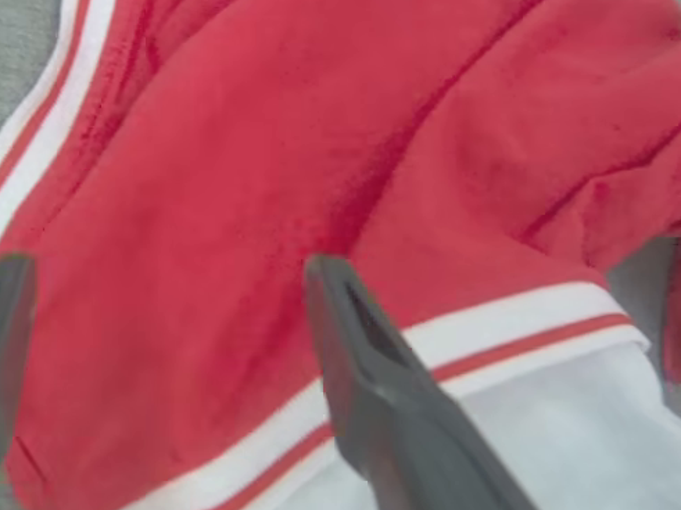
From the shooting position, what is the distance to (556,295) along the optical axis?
0.597 ft

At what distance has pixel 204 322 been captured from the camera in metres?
0.16

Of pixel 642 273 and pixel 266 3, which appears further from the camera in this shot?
pixel 642 273

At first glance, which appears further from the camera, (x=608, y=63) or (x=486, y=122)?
(x=608, y=63)

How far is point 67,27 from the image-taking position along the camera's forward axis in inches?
6.89

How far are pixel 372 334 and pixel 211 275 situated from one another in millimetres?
82

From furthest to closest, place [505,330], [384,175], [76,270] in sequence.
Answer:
[384,175]
[505,330]
[76,270]

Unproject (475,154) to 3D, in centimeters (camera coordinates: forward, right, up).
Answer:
(20.3, 3.5, 2.8)

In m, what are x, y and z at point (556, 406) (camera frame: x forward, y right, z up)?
(0.187, 0.052, -0.038)

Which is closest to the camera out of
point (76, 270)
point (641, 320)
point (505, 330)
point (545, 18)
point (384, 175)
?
point (76, 270)

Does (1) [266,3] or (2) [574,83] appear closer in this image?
(1) [266,3]

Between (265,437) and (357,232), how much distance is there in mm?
62

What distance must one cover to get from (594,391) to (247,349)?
3.43 inches

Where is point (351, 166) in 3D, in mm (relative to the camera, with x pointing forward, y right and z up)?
(192, 2, 24)

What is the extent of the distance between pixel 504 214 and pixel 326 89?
0.201ft

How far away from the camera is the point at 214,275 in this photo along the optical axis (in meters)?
0.17

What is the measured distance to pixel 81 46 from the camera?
0.577 ft

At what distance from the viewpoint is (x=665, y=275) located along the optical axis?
0.968 feet

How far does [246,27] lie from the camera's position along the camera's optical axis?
176mm

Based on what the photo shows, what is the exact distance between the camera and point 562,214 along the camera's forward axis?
0.22 m

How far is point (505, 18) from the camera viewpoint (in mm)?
221

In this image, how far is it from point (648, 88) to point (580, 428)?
0.11 m
